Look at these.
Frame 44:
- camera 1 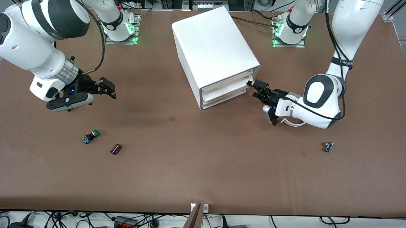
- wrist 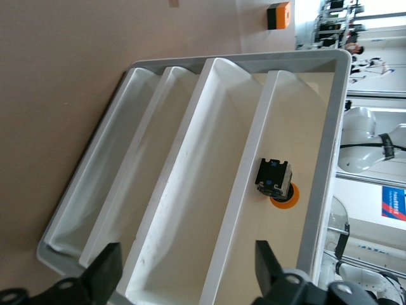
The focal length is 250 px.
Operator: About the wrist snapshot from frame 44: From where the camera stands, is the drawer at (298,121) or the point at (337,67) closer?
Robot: the point at (337,67)
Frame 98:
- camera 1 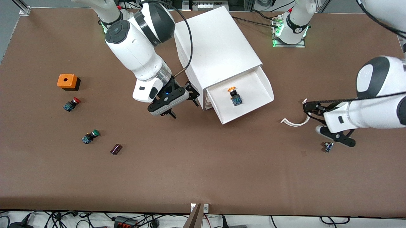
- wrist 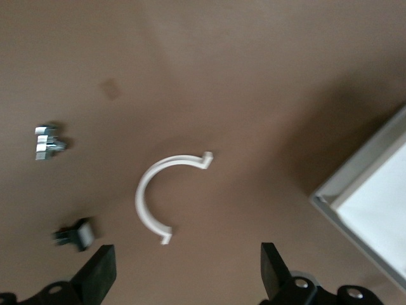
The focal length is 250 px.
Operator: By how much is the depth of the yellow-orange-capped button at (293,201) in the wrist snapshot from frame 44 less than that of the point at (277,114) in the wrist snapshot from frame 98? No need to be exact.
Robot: 0.14 m
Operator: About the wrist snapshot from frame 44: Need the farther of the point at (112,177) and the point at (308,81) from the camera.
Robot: the point at (112,177)
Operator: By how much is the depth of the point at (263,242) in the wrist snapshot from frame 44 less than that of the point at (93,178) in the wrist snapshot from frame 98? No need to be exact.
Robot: 0.29 m
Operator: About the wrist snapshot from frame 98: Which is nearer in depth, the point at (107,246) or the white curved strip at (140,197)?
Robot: the point at (107,246)
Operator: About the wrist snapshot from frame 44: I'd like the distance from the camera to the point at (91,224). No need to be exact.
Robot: 0.31 m
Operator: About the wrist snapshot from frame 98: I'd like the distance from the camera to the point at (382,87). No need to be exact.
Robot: 0.45 m
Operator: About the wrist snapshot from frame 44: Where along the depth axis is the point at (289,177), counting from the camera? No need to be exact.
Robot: 0.26 m
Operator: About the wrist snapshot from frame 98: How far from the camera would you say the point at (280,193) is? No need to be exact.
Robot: 0.50 m
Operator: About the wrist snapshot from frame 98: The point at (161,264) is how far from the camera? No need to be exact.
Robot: 0.51 m
